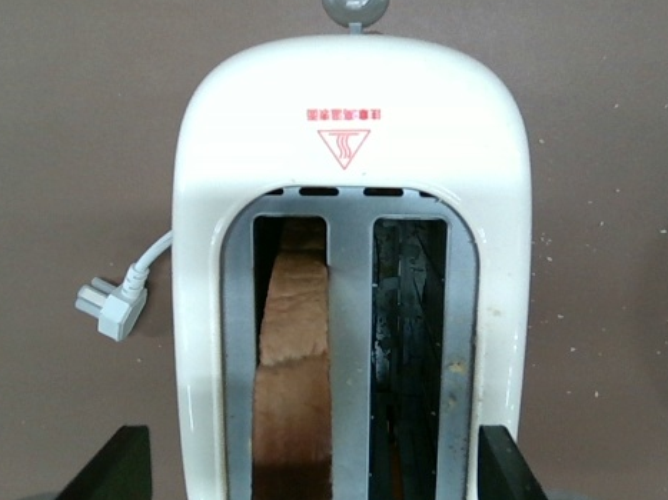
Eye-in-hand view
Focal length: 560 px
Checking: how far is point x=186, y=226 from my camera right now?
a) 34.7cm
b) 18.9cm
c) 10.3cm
b
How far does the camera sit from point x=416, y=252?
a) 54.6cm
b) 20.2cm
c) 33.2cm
b
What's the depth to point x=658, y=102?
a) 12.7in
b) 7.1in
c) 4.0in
a
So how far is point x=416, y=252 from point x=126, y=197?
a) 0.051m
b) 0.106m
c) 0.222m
c
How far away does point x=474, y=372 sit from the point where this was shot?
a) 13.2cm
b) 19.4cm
b
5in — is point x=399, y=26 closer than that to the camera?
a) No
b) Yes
a
